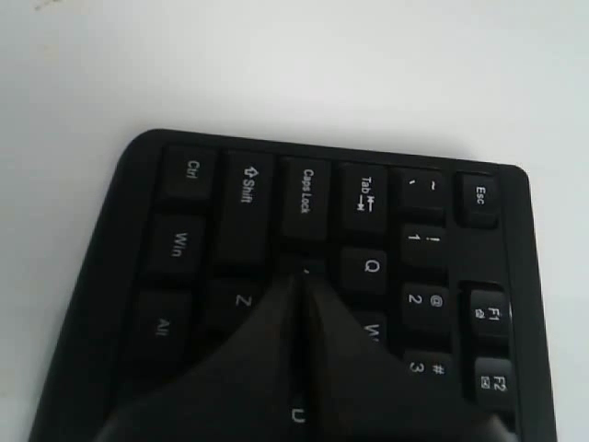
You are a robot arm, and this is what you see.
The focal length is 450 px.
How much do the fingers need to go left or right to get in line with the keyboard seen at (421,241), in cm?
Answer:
Looks like 3.8cm right.
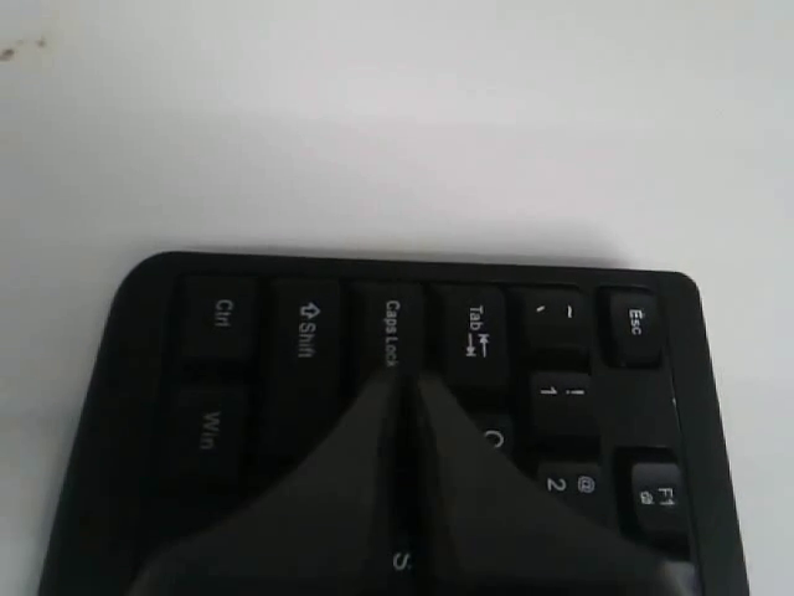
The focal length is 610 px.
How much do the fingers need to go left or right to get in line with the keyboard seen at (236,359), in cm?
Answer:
Looks like 3.5cm left.
